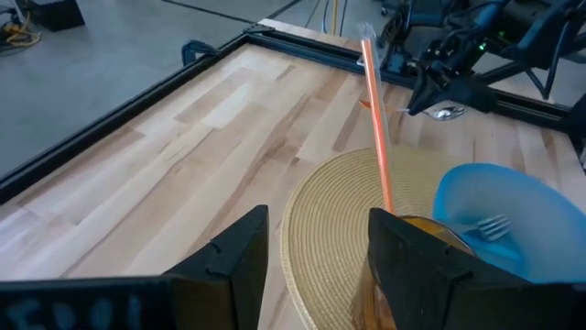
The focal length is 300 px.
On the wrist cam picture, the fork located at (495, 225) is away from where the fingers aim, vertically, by 148 millimeters down.
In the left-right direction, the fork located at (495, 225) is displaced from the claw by 253 millimeters to the right.
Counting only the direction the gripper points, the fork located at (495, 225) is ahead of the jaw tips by 242 millimeters.
